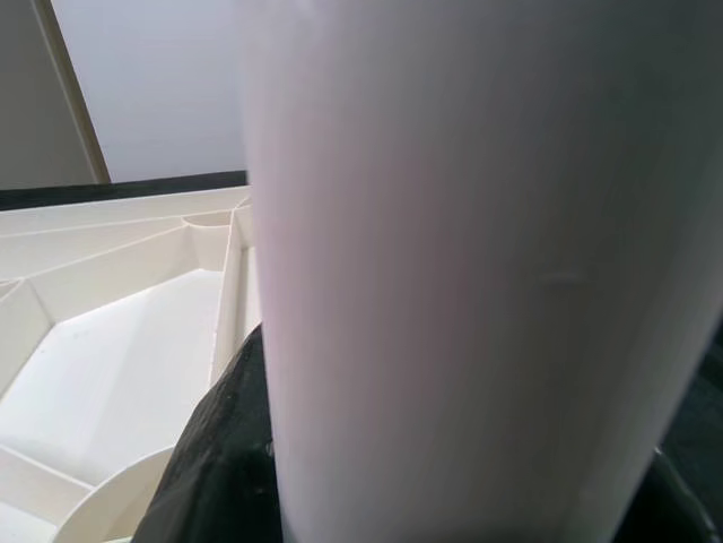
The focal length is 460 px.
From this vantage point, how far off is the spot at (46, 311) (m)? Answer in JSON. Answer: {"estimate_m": 0.242}
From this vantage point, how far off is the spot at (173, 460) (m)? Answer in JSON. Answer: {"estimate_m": 0.061}
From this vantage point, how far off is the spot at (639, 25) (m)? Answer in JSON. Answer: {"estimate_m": 0.039}
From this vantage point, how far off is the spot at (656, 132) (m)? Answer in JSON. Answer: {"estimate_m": 0.042}
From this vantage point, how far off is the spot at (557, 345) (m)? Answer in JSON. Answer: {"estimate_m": 0.049}
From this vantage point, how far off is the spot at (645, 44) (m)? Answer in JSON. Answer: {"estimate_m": 0.039}
